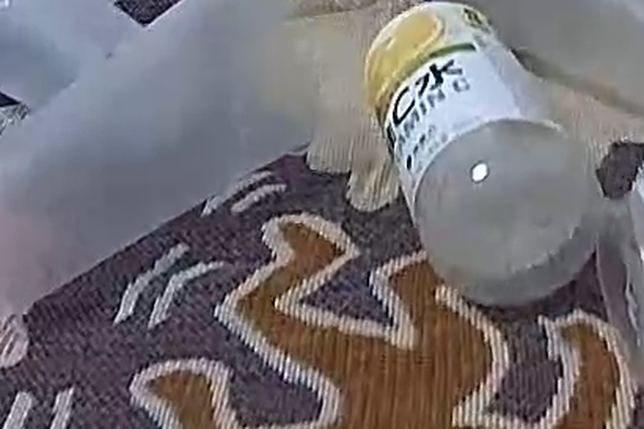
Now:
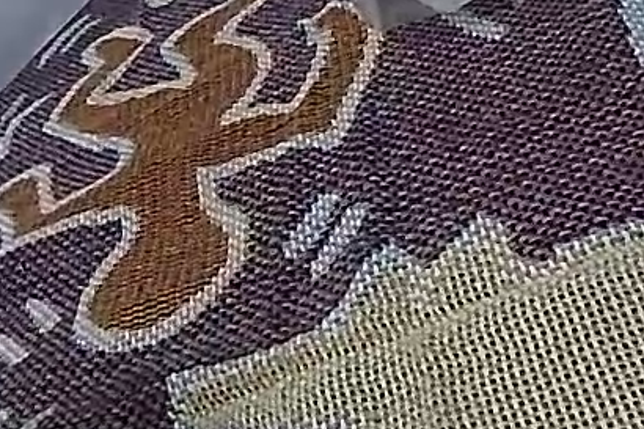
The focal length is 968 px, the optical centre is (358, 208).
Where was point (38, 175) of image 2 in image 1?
[211, 375]
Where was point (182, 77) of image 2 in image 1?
[399, 330]
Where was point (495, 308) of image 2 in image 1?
out of view
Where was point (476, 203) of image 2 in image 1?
out of view
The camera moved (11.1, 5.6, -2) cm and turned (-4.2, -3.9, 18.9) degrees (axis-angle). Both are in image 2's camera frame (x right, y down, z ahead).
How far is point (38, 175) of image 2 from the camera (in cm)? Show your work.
In image 1: (211, 375)
Lens distortion: too large to triangulate
Depth ≈ 35.3 cm
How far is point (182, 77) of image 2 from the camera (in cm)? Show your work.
In image 1: (399, 330)
Lens distortion: small
With the camera's turn undone = (399, 330) rotated by (4.2, 3.9, -18.9) degrees = (490, 230)
Disparity in x = 490 - 182 = 308 px
Pixels from centre = 490 - 358 = 132 px
Depth = (focal length * move right - pixels from centre * move ahead) / disparity = (968 * 11.1 - 132 * (-2)) / 308 = (10744.8 - (-264)) / 308 = 11008.8 / 308 = 35.7 cm
